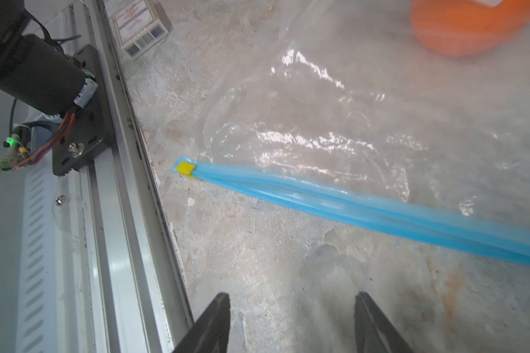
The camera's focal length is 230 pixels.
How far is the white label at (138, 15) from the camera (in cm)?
31.3
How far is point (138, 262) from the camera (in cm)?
18.0
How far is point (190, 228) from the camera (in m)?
0.18
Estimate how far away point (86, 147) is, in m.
0.25
